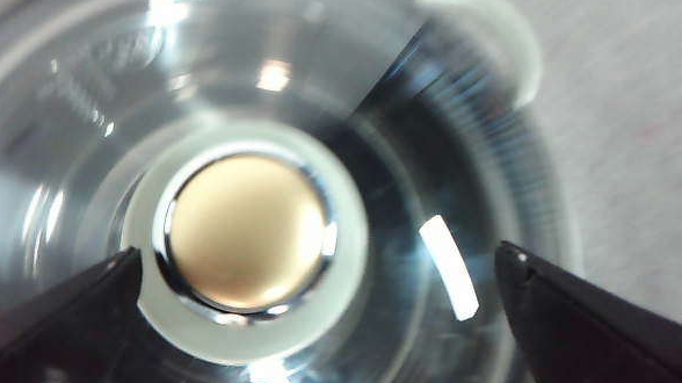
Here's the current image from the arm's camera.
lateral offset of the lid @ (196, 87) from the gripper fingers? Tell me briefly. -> 0.059 m left, more or less.
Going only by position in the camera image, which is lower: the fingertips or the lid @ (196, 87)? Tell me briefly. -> The fingertips are lower in the camera image.
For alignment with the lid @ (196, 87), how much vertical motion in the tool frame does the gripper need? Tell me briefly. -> Approximately 0.014 m up.
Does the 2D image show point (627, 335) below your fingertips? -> Yes.
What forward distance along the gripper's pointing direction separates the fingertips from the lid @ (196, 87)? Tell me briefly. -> About 0.131 m along the axis.
